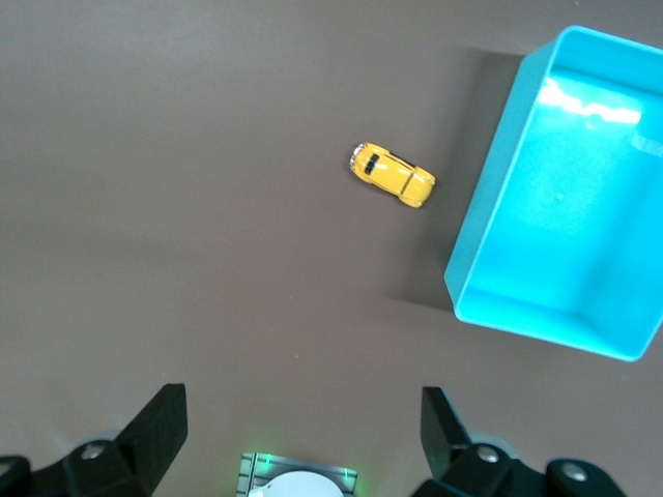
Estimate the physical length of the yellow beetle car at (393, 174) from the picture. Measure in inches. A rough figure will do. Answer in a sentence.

I'd say 4 inches.

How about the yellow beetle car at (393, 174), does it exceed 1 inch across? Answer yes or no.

Yes.

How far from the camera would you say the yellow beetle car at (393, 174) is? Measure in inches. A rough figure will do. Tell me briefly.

Roughly 19 inches from the viewpoint.

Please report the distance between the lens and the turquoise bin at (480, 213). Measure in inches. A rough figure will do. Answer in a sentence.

I'd estimate 18 inches.

